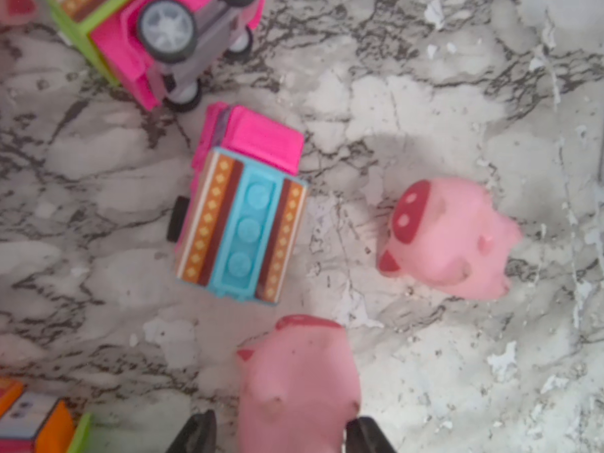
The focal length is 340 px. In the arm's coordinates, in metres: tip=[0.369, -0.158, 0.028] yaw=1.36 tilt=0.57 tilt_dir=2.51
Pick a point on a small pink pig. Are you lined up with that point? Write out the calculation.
Small pink pig: at (300, 378)
Spot straight below the gripper: (277, 428)
Error right in the picture ≈ 0.003 m
Error up in the picture ≈ 0.016 m
Picture right, in the arm's axes = (cos(yaw), sin(yaw)) = (cos(1.36), sin(1.36)) = (0.209, 0.978)
Picture up, in the arm's axes = (-sin(yaw), cos(yaw)) = (-0.978, 0.209)
Move = error right × picture right + error up × picture up = 0.003 × (0.209, 0.978) + 0.016 × (-0.978, 0.209) = (-0.015, 0.006) m
New position = tip + move = (0.369, -0.158) + (-0.015, 0.006) = (0.354, -0.152) m
Length of the move = √((-0.015)² + 0.006²) = 0.016 m
Lined up (within 0.02 m)? 0.016 < 0.02, so yes
